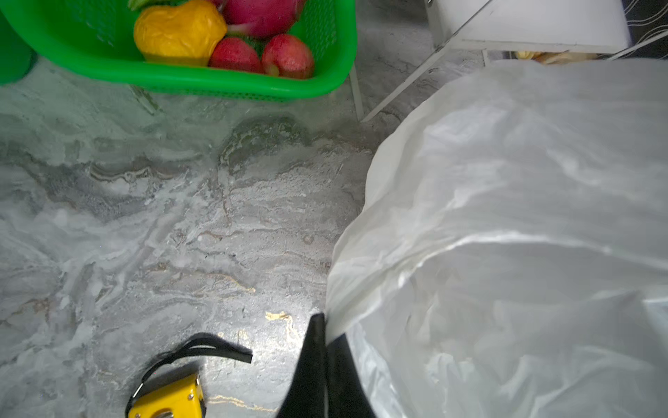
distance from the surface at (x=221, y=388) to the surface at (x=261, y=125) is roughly 11.2 in
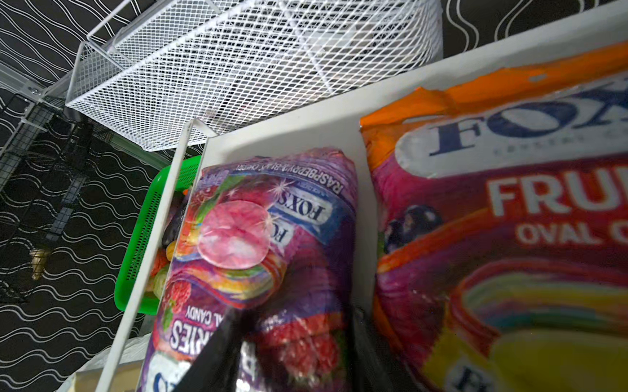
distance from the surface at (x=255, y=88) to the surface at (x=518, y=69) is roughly 5.9 in
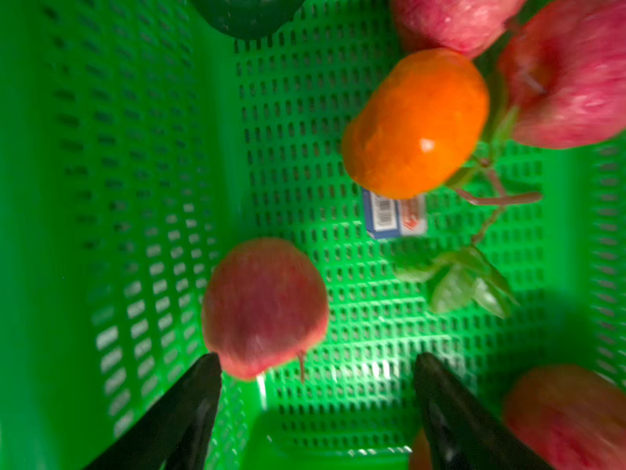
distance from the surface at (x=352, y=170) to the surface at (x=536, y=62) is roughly 3.6 in
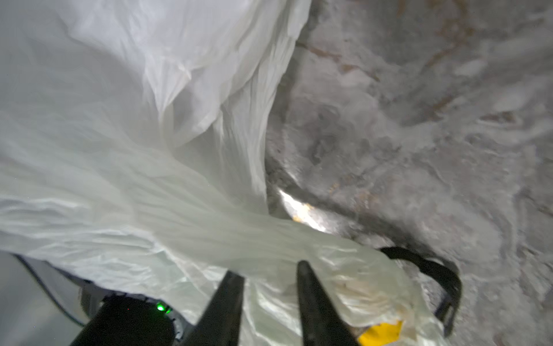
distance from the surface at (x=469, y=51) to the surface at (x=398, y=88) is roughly 1.1 in
